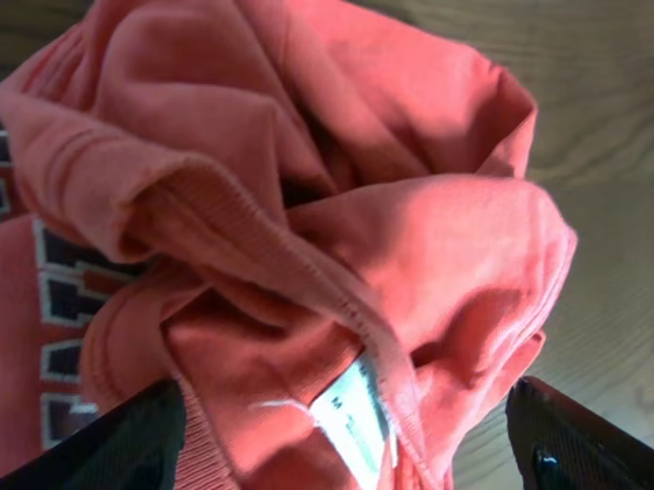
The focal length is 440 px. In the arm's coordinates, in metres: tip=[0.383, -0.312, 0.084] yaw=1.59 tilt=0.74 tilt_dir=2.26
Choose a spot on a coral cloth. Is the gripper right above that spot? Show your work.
Coral cloth: at (270, 144)
Spot straight below the gripper: (292, 374)
Offset right in the picture ≈ -0.007 m
Offset up in the picture ≈ 0.058 m
Picture right, in the arm's axes = (cos(yaw), sin(yaw)) = (cos(1.59), sin(1.59)) = (-0.019, 1.000)
Picture up, in the arm's axes = (-sin(yaw), cos(yaw)) = (-1.000, -0.019)
Move = offset right × picture right + offset up × picture up = -0.007 × (-0.019, 1.000) + 0.058 × (-1.000, -0.019) = (-0.058, -0.008) m
Target = tip + move = (0.383, -0.312) + (-0.058, -0.008) = (0.325, -0.320) m
Distance to move = √((-0.058)² + (-0.008)²) = 0.059 m
Lined up (within 0.02 m)? 0.059 ≥ 0.02, so no
